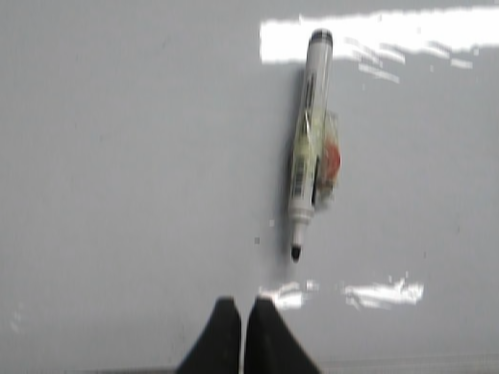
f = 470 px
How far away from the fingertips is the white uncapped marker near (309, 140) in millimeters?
The gap is 164 millimeters.
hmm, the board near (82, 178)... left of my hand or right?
I'm going with left.
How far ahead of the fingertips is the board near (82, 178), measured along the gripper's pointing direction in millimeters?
About 167 millimeters, forward only.
